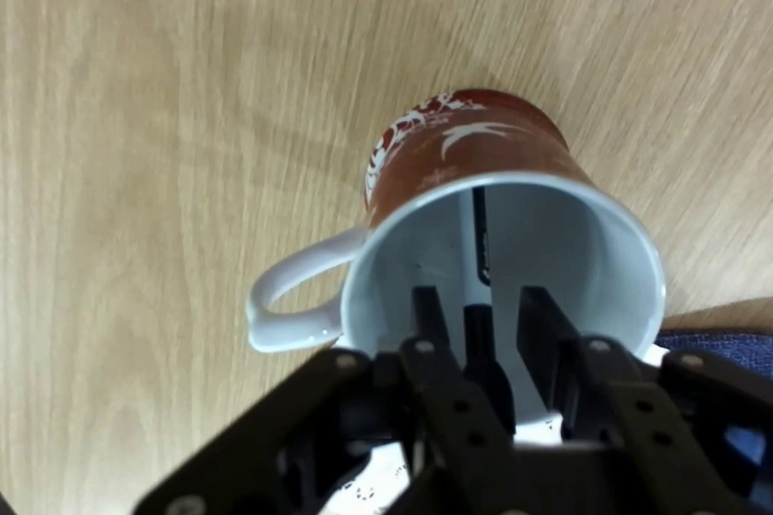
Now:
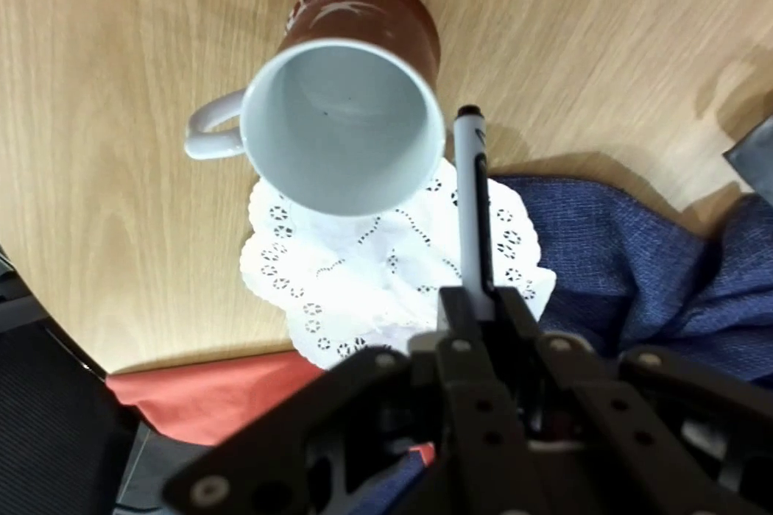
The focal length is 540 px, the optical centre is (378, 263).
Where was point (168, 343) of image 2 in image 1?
out of view
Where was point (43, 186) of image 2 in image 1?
[36, 376]
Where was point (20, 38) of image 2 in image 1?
[21, 196]
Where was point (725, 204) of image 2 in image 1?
out of view
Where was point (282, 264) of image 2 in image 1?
hidden
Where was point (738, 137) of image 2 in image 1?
out of view
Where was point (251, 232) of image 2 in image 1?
hidden
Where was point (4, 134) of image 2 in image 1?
out of view
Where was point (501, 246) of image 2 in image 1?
hidden
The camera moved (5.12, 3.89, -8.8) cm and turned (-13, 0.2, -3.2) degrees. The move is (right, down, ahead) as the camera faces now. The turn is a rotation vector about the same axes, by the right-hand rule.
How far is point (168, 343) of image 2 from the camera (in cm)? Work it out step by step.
In image 1: out of view, so can't triangulate
Depth by eye ≈ 51.0 cm
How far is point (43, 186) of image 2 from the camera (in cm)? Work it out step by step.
In image 1: (36, 376)
Lens distortion: small
With the camera's turn undone = (36, 376) rotated by (13, -0.2, 3.2) degrees = (37, 233)
Shift in y = 233 - 186 = 47 px
Pixels from centre = 233 - 263 = -30 px
Depth = (focal length × move down - pixels from centre × move ahead) / shift = (540 × 3.89 - (-30) × (-8.8)) / 47 = (2100.6 - 264) / 47 = 1836.6 / 47 = 39.1 cm
